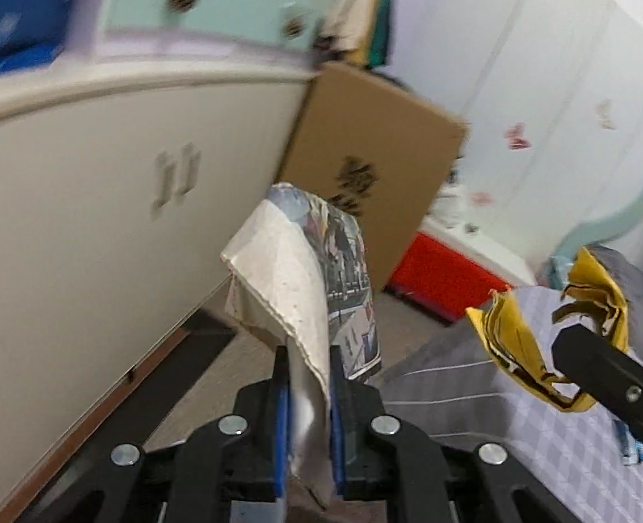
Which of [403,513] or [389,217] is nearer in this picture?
[403,513]

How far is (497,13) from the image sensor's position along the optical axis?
1112 mm

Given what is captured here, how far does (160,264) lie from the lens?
0.69 metres

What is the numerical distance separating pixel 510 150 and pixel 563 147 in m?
0.28

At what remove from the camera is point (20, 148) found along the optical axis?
9.99 inches

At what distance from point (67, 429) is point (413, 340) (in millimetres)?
1264

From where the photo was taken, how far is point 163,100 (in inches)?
17.37

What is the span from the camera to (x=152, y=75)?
394mm

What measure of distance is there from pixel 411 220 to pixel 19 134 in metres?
0.95

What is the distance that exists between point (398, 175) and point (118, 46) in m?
0.75

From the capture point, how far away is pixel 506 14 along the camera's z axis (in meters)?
1.10

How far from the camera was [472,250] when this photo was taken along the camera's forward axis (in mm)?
1370

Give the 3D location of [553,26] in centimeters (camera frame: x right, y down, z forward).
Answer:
(105.5, -105.3, 104.0)

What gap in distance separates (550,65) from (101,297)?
5.960 ft

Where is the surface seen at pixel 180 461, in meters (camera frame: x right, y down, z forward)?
(-0.030, 0.043, 0.062)

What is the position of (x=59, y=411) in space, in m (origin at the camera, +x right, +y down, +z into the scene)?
(-0.531, 0.305, 0.517)

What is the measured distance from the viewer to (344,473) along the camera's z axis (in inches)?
2.58

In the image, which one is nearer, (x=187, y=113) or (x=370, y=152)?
(x=187, y=113)

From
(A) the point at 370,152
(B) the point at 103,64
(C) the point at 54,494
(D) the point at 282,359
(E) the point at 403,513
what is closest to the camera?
(E) the point at 403,513

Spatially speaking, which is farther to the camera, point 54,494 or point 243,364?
point 243,364

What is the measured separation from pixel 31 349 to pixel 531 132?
1841 mm

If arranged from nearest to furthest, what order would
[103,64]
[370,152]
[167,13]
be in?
[103,64]
[167,13]
[370,152]

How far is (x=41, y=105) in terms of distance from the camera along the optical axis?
9.94 inches
